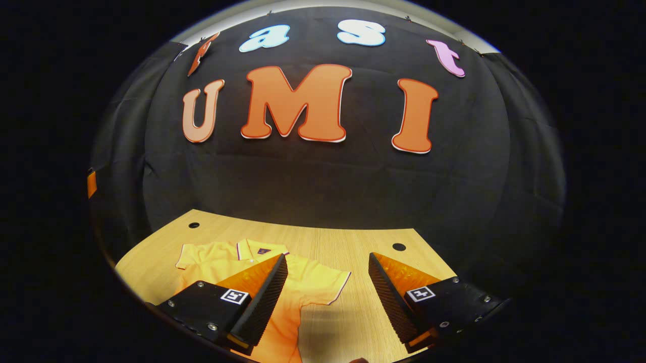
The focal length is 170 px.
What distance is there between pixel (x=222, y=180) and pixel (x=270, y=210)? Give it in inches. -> 9 inches
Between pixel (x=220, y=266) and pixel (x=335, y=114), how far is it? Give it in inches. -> 23 inches
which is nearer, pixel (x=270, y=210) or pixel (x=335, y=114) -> pixel (x=335, y=114)
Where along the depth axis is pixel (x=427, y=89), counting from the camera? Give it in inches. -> 15 inches
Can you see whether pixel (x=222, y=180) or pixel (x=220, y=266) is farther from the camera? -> pixel (x=222, y=180)
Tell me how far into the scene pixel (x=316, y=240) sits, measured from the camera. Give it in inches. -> 20 inches
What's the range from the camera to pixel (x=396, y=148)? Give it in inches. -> 19 inches
